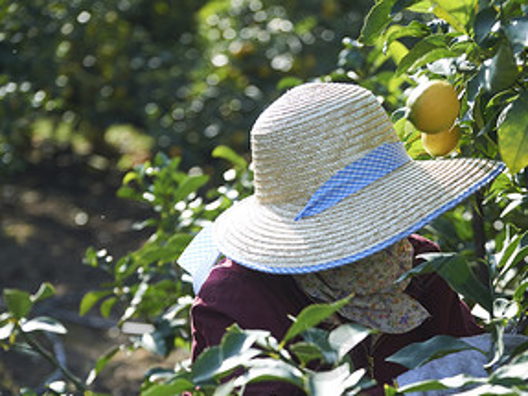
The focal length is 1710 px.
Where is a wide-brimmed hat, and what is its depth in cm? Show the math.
Pixel: (333, 183)
Edges: (216, 220), (499, 164)
Span in pixels = sqrt((499 - 216)^2 + (220 - 164)^2) = 288 px
Real span: about 40.1 cm
Distance from the camera = focal length * real span / span in pixels = 1710 * 40.1 / 288 = 238.1 cm
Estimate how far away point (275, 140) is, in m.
2.387
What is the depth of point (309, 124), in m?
2.384
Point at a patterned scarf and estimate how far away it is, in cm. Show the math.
Pixel: (372, 290)
Edges: (295, 277), (427, 312)
Span in pixels = sqrt((427 - 295)^2 + (312 - 277)^2) = 137 px
Real span: about 19.2 cm
Distance from the camera = focal length * real span / span in pixels = 1710 * 19.2 / 137 = 239.6 cm
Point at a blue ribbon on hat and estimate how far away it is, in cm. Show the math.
Pixel: (355, 177)
Edges: (295, 218), (403, 146)
Span in pixels = sqrt((403 - 295)^2 + (218 - 146)^2) = 130 px
Real span: about 18.1 cm
Distance from the camera = focal length * real span / span in pixels = 1710 * 18.1 / 130 = 238.1 cm
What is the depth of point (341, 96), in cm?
241.5
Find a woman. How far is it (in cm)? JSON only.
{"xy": [332, 249], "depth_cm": 229.8}
